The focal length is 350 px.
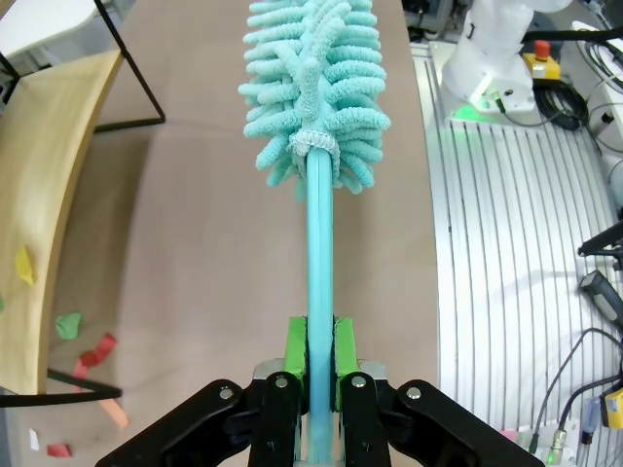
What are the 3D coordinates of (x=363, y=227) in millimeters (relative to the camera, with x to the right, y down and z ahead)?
(58, -16, 436)

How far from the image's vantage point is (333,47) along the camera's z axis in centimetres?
13.9

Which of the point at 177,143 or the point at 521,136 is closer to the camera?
the point at 177,143

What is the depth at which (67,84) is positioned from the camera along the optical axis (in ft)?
1.087

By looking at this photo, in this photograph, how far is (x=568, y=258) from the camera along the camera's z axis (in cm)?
55.9

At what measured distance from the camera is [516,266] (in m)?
0.559

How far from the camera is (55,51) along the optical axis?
2.219 feet

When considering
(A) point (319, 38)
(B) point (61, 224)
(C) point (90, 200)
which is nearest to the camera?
(A) point (319, 38)

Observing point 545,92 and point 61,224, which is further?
point 545,92

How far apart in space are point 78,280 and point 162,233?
150 millimetres

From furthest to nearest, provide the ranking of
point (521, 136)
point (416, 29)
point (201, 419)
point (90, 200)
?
1. point (416, 29)
2. point (521, 136)
3. point (90, 200)
4. point (201, 419)

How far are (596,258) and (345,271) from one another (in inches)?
21.59

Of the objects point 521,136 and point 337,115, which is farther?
point 521,136

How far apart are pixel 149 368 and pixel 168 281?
0.372ft

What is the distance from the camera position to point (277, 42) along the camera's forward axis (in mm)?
136

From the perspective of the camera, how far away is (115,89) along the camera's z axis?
528mm

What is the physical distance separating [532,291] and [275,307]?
453 millimetres

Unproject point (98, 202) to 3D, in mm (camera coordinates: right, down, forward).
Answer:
(-326, -55, 457)

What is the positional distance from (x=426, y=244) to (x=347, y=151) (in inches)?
12.10

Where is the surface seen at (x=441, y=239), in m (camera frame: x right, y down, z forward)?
(0.212, 0.000, 0.578)

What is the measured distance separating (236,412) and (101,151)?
0.543m

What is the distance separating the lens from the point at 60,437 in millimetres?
347

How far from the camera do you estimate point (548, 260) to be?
0.559m
